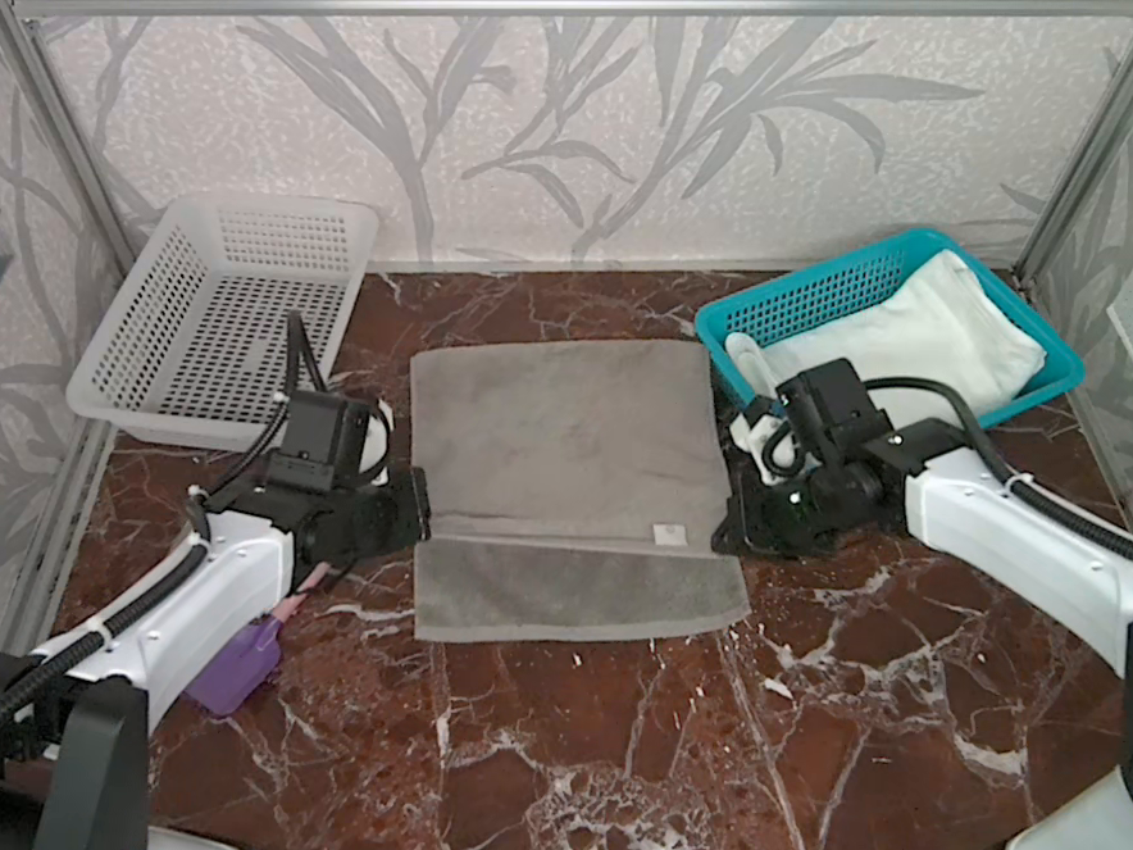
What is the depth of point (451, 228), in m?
1.251
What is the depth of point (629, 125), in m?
1.130
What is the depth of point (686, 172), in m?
1.186
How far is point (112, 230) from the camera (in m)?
1.197
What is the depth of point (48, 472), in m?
1.095
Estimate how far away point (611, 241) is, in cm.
127.0
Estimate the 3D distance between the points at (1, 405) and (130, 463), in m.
0.143
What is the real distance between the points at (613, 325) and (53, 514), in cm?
69.3
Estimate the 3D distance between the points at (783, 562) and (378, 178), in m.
0.686
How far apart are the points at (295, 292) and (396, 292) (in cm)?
13.0
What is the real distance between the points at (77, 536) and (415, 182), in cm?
56.4
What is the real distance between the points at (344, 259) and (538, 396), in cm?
32.5
